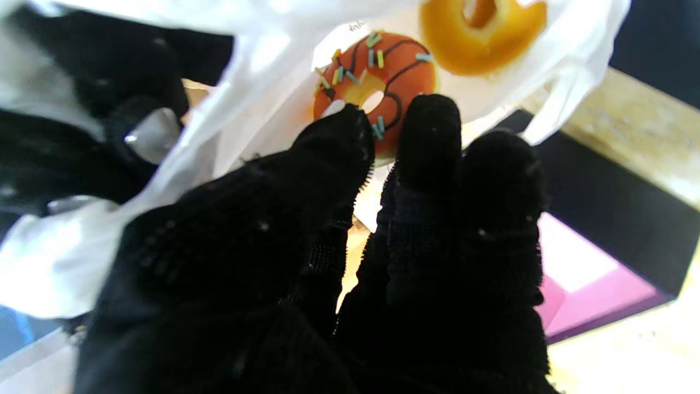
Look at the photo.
Query: Is the spot at pixel (x=596, y=134) farther from the camera than the spot at pixel (x=642, y=339), or is it the other way around?
Result: The spot at pixel (x=642, y=339).
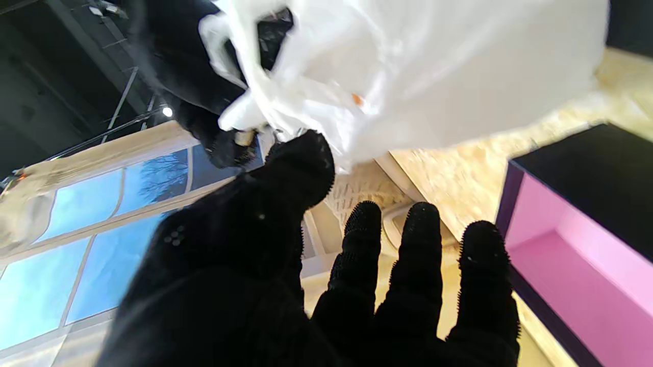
Query: Is the spot at pixel (x=628, y=74) farther from the camera than the spot at pixel (x=82, y=155), or is it the other way around?
Result: The spot at pixel (x=82, y=155).
